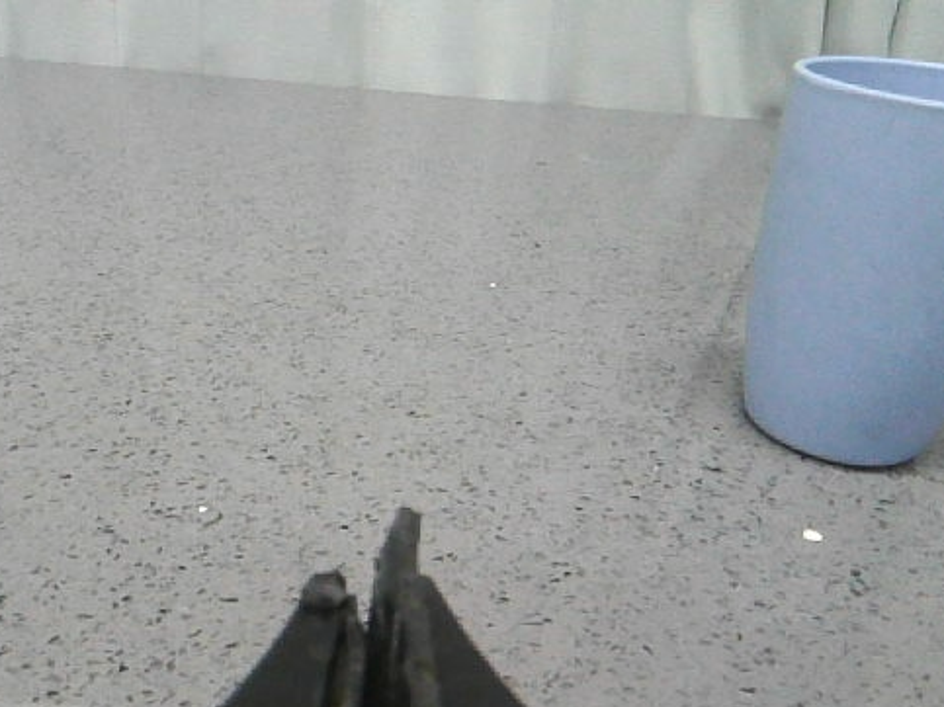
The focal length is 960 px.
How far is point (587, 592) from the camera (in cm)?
22.6
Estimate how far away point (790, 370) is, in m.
0.281
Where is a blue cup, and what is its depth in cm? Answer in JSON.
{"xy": [876, 303], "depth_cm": 25.5}
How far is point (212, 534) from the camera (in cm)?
23.5
